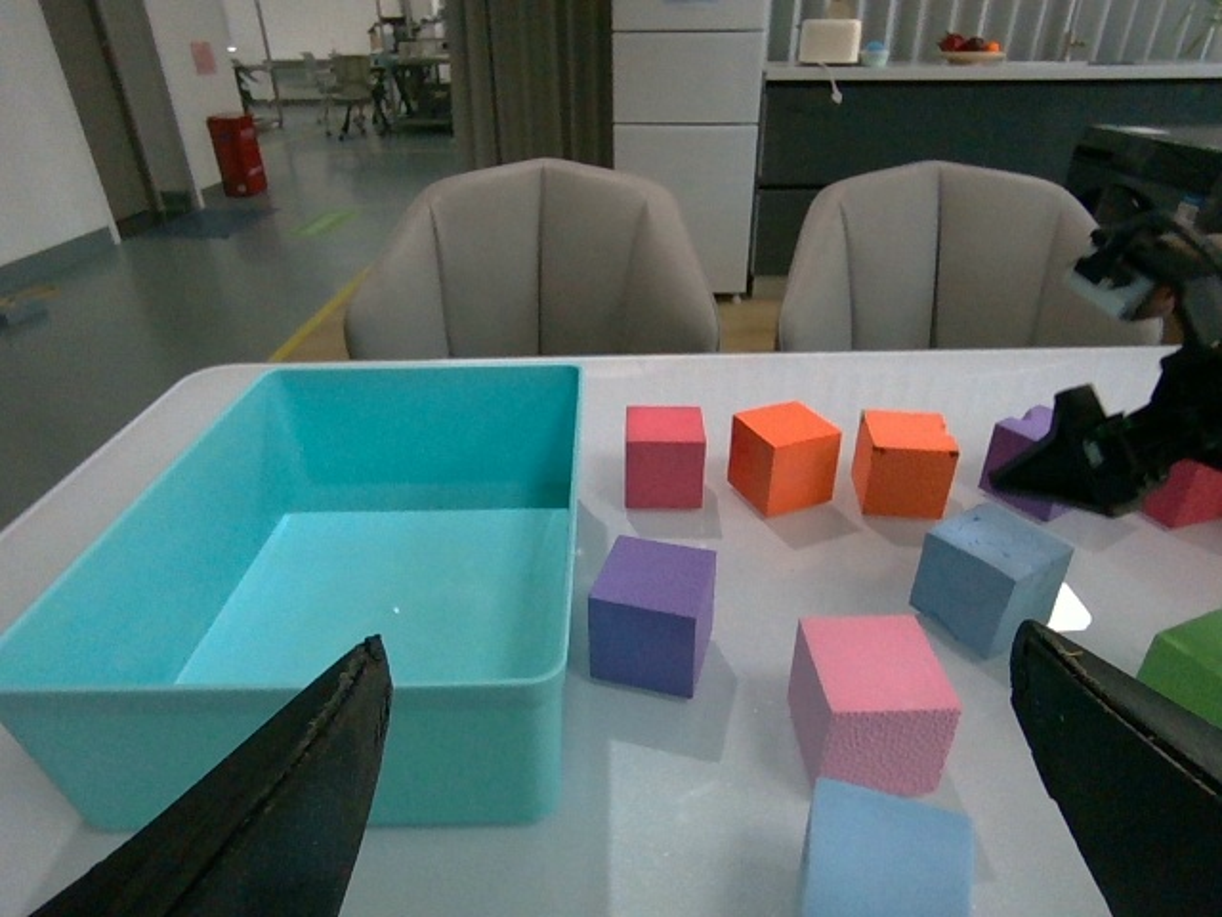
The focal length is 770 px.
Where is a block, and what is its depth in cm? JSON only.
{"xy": [875, 707], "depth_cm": 33.3}
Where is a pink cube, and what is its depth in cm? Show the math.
Pixel: (663, 469)
Endpoints: (664, 507), (667, 407)
Apparent span = sqrt((667 - 664)^2 + (507 - 407)^2) = 100 px
Actual span: about 7.6 cm
Depth = focal length * actual span / apparent span = 770 * 7.6 / 100 = 58.5 cm
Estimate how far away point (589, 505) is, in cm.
59.1
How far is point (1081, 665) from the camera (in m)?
0.09
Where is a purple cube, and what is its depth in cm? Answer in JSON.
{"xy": [1007, 438], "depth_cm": 56.5}
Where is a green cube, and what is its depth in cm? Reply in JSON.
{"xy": [1180, 667], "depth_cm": 36.3}
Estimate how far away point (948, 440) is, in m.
0.55
